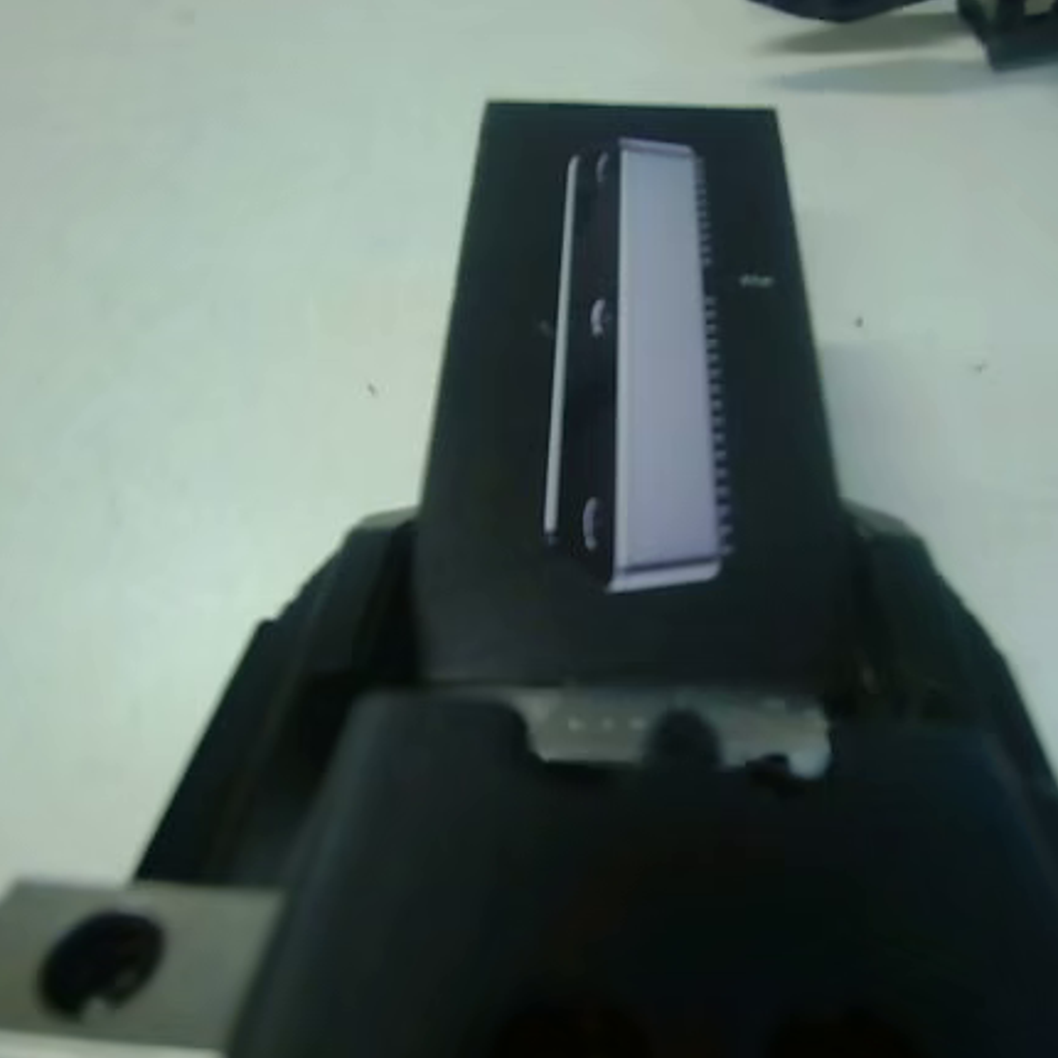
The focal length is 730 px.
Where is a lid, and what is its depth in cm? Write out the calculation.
Position in the image: (626, 439)
Edge pixels: (439, 392), (820, 402)
Size in pixels = √((820 - 439)² + (402 - 392)²) = 381 px
Physical size ≈ 5.5 cm
Depth = focal length · physical size / size in pixels = 730 · 5.5 / 381 = 10.5 cm
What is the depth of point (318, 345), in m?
0.192
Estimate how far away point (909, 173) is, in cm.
20.8
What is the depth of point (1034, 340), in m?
0.188
